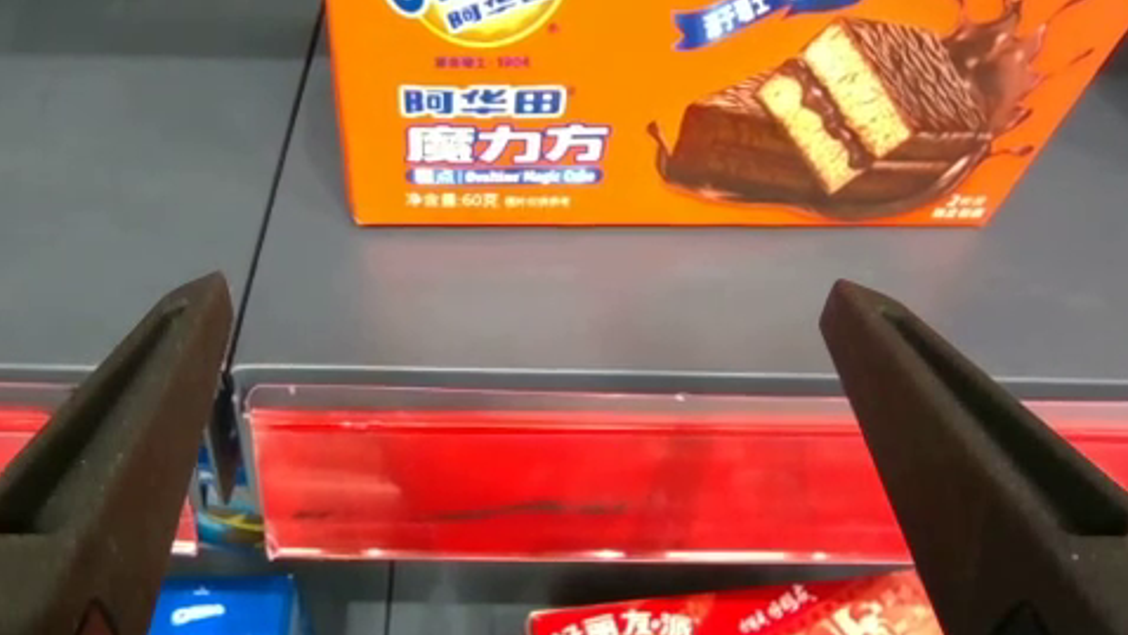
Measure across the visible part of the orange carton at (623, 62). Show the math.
Actual span ≈ 17.9 cm
Opposite edges: (336, 62), (1100, 62)
Span in the image = 1100 − 336 = 764 px
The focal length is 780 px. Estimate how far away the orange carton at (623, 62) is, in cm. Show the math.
Distance = focal length × actual span / span in the image = 780 × 17.9 / 764 = 18.3 cm
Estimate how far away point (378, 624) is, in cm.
56.5
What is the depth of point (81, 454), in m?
0.086
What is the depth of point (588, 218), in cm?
21.7
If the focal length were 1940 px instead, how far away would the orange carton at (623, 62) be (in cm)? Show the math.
Distance = focal length × actual span / span in the image = 1940 × 17.9 / 764 = 45.5 cm
